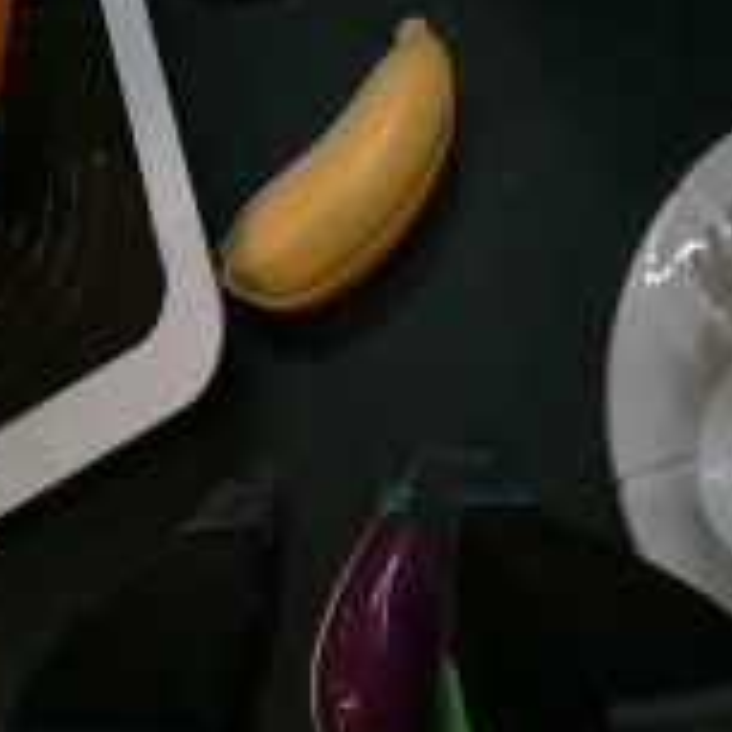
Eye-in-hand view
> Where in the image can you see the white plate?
(672, 543)
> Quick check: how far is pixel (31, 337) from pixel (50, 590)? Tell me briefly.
As the crow flies, pixel (31, 337) to pixel (50, 590) is 6.9 cm.
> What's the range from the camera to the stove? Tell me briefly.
The stove lies at roughly 25.1 cm from the camera.
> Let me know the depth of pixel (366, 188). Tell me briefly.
Pixel (366, 188) lies at roughly 23.9 cm from the camera.
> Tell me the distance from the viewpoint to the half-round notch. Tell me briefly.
I can't see the half-round notch here.
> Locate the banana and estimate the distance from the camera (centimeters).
(346, 165), 24.1 cm
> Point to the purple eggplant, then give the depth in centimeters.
(380, 643), 20.7 cm
